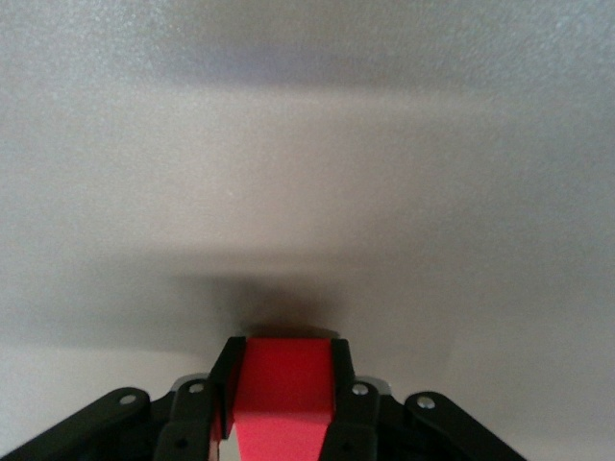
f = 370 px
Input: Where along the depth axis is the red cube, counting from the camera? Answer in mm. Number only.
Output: 121
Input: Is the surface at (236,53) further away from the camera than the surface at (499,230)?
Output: No.
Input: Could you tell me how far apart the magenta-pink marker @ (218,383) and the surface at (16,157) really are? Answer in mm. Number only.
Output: Magenta-pink marker not visible.
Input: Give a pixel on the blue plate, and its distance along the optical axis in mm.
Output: Blue plate not found.
